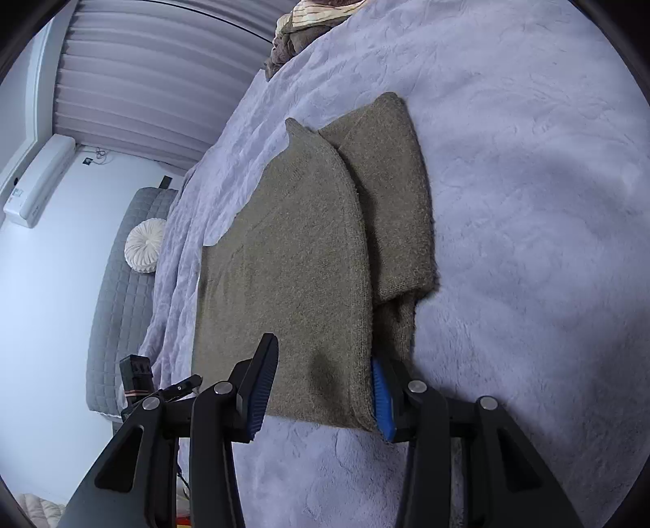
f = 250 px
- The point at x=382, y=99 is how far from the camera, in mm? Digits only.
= 147
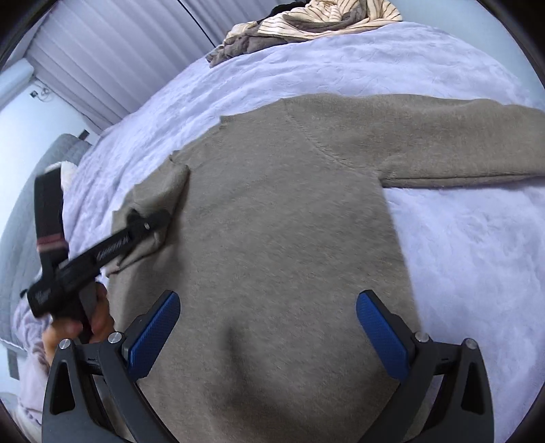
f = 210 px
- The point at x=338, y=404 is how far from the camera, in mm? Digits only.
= 83
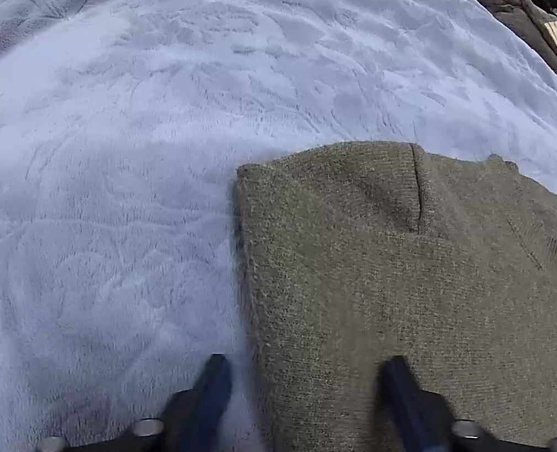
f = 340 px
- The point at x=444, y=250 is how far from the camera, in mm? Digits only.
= 137
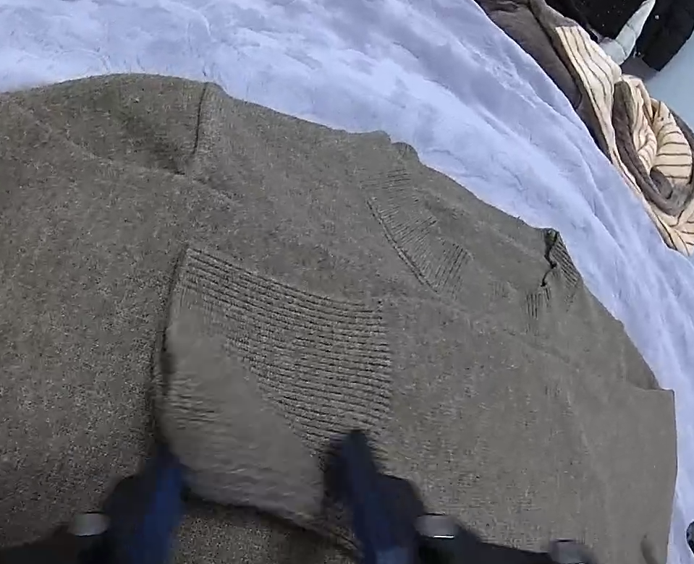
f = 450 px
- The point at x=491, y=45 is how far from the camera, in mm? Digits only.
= 415
